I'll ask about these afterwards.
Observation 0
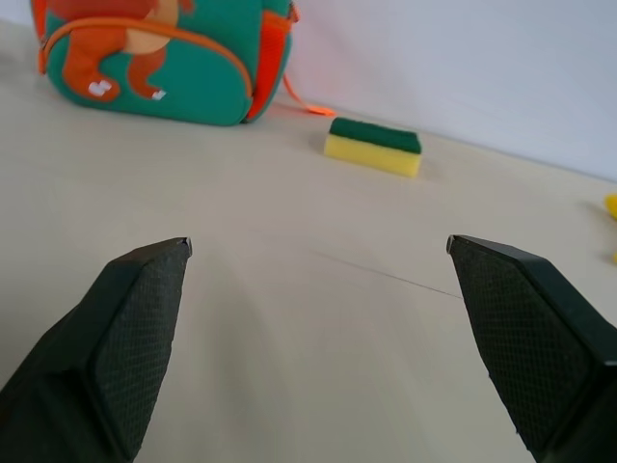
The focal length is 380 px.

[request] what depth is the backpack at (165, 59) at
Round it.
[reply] approx. 0.37 m
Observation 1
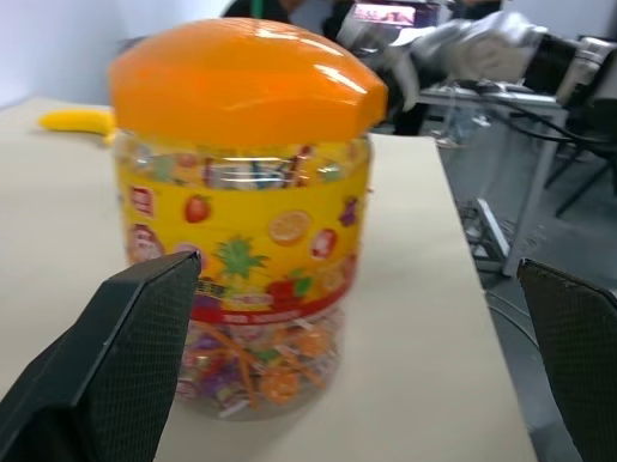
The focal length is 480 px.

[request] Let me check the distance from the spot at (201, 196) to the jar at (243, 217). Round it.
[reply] approx. 0.02 m
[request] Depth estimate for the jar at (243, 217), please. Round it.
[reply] approx. 0.21 m
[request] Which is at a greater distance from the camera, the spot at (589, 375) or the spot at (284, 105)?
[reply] the spot at (284, 105)
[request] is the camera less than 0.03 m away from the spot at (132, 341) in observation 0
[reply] no
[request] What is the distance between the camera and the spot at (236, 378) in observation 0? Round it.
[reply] approx. 0.14 m
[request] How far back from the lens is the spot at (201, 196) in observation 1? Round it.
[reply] approx. 0.20 m
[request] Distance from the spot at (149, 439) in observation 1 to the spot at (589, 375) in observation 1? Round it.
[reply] approx. 0.07 m
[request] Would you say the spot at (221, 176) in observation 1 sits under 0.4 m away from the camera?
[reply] yes
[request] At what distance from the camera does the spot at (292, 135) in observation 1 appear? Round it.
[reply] approx. 0.19 m
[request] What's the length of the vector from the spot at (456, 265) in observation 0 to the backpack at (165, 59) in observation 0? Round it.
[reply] approx. 0.37 m
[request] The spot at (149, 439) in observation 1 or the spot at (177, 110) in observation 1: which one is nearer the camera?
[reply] the spot at (149, 439) in observation 1
